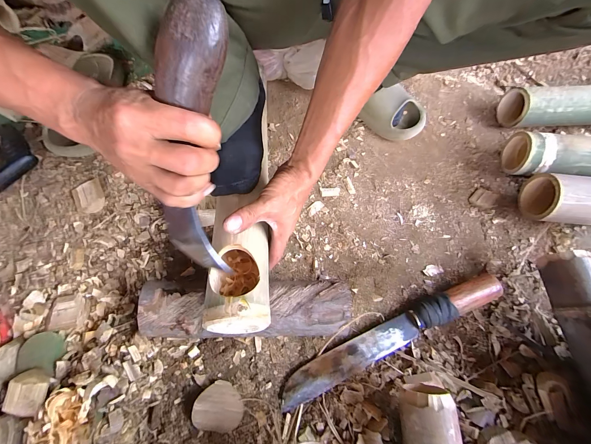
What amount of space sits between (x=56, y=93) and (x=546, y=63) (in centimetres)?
94.7

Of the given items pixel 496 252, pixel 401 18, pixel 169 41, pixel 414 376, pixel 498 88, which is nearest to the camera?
pixel 169 41

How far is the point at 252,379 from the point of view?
348mm

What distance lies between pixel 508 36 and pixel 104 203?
0.627 metres

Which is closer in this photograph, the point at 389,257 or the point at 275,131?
the point at 389,257

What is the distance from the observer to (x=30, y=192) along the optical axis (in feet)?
1.458

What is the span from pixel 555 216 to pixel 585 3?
0.901 feet

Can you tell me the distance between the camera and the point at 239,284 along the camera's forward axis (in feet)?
1.097

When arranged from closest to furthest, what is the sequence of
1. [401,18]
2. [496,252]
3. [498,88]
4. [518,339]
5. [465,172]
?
[401,18] → [518,339] → [496,252] → [465,172] → [498,88]

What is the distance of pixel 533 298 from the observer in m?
0.405

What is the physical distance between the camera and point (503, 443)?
12.00 inches

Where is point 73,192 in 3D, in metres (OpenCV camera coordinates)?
(-0.378, -0.050, 0.442)

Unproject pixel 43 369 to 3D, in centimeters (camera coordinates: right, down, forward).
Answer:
(-31.4, 18.3, 32.4)

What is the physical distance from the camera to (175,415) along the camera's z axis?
32.0 centimetres

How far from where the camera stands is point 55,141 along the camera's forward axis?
460 millimetres

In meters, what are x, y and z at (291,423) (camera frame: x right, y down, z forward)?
(-0.005, 0.252, 0.324)

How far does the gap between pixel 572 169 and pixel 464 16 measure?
0.327 metres

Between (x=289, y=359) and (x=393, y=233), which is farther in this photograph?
(x=393, y=233)

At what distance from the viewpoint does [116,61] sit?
535 mm

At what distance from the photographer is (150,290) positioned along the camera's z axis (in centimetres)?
33.4

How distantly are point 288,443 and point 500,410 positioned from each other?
0.268 meters

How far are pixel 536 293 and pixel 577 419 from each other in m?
0.161
